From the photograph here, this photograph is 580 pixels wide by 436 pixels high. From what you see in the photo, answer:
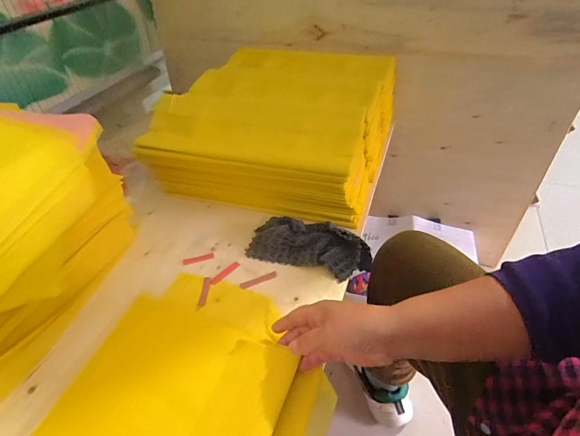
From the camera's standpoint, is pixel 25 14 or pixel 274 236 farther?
pixel 25 14

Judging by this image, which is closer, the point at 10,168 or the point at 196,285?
the point at 10,168

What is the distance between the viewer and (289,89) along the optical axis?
0.636 meters

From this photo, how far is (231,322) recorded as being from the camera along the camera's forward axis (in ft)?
1.490

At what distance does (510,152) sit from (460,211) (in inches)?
7.85

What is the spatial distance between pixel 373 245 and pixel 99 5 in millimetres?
865

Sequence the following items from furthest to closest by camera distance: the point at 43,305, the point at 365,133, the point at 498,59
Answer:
the point at 498,59 → the point at 365,133 → the point at 43,305

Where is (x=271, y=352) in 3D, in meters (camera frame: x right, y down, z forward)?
(-0.021, 0.155, 0.407)

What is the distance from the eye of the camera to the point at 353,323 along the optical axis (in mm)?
342

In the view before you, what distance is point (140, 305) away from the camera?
18.80 inches

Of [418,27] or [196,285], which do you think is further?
[418,27]

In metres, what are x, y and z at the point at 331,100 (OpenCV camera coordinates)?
(0.071, -0.199, 0.598)

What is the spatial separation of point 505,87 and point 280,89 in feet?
1.640

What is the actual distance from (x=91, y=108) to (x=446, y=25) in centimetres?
88.6

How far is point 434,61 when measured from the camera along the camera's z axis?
2.550 ft

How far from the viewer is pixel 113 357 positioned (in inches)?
16.29

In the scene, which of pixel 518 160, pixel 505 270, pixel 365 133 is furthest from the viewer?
pixel 518 160

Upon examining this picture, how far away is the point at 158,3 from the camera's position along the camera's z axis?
35.82 inches

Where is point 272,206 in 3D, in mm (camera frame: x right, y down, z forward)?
(-31, -19, 611)

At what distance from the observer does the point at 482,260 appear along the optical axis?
3.389ft

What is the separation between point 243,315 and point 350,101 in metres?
0.383

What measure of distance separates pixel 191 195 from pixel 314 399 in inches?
16.11

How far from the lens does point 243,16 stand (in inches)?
35.09
